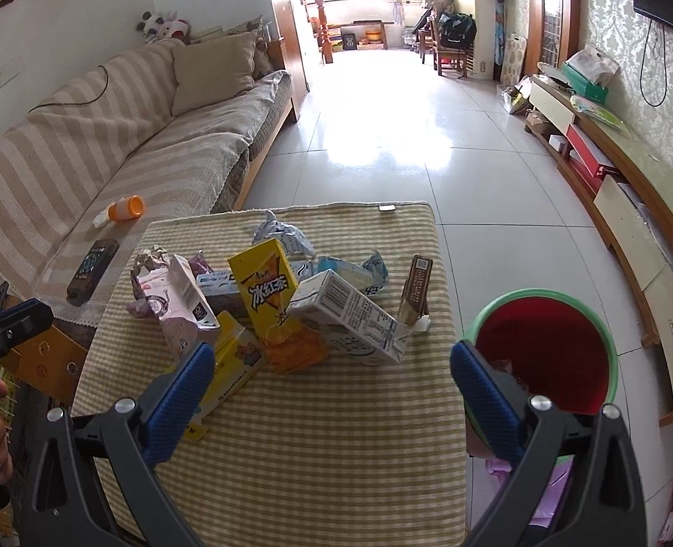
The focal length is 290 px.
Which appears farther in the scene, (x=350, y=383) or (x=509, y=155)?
(x=509, y=155)

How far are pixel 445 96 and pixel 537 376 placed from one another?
85.06 inches

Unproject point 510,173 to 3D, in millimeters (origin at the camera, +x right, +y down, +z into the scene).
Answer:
(856, -478, 1175)

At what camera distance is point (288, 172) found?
1352 mm

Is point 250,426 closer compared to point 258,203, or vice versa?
point 250,426

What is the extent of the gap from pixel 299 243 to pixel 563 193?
138.3 cm

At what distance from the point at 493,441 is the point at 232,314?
0.33 meters

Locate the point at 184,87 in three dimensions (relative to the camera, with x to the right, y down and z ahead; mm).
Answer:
(-805, -974, 1144)

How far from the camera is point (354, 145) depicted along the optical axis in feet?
4.73

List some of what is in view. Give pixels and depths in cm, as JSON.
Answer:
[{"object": "striped green-and-cream cloth tabletop", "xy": [288, 437], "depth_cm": 26.0}, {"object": "tall yellow-orange drink carton", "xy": [272, 305], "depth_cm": 27.9}, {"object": "printed label", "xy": [352, 324], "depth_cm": 24.1}, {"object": "slim brown upright box", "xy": [418, 291], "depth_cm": 29.3}]

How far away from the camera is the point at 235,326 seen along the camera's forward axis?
12.52 inches

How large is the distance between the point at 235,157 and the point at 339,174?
0.56m

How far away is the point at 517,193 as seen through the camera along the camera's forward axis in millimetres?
1088

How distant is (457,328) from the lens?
77.5cm

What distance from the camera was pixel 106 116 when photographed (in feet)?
2.49

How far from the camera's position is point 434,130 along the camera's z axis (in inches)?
58.54

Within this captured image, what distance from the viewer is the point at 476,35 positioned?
179.0 centimetres

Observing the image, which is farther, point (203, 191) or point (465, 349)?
point (203, 191)
